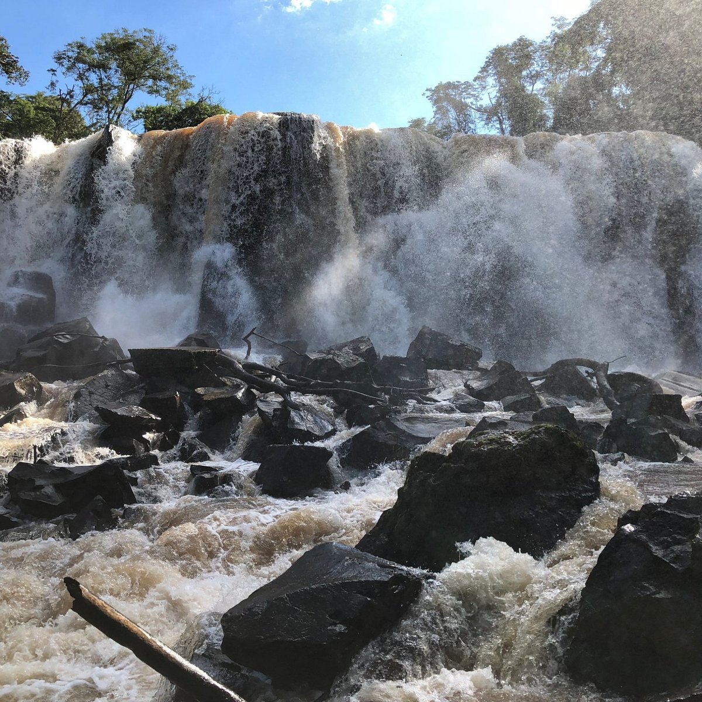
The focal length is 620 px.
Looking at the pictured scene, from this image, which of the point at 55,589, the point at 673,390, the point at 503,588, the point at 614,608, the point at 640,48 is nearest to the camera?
the point at 614,608

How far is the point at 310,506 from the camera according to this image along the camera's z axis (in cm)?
634

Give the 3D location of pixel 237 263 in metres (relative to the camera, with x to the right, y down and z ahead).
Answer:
(-3.10, -2.39, 17.09)

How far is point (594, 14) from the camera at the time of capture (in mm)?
36656

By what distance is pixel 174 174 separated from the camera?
17.9 meters

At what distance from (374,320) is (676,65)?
80.5 feet

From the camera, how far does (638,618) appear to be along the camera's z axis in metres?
2.92

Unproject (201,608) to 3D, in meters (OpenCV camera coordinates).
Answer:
(-1.06, 1.82, 4.42)

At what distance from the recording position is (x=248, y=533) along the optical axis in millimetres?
5688

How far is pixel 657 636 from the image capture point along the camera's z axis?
287cm

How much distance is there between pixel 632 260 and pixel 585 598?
17293mm

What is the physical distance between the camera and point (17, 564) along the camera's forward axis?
522cm

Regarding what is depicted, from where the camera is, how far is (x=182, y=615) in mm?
4344

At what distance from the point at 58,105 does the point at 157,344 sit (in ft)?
80.2

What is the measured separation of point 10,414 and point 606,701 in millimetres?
9057

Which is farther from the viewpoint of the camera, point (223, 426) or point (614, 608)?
point (223, 426)

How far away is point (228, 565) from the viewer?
5.14 meters

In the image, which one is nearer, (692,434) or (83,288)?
(692,434)

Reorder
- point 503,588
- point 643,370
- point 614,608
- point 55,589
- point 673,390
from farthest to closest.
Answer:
point 643,370 → point 673,390 → point 55,589 → point 503,588 → point 614,608

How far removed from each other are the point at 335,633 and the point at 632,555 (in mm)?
1545

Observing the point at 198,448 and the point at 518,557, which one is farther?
the point at 198,448

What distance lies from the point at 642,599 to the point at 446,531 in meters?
1.69

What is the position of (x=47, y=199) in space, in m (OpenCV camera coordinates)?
(-8.71, -4.35, 17.89)
